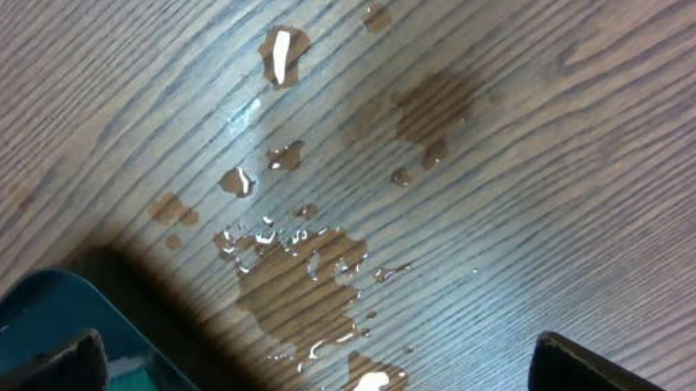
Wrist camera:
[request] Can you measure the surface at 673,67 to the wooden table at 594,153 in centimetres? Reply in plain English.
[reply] Around 5.3cm, point to point.
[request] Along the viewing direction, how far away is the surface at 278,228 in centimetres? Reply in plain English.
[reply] 24.2cm or so.
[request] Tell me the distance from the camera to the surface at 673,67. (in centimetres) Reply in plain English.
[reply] 22.5cm from the camera.
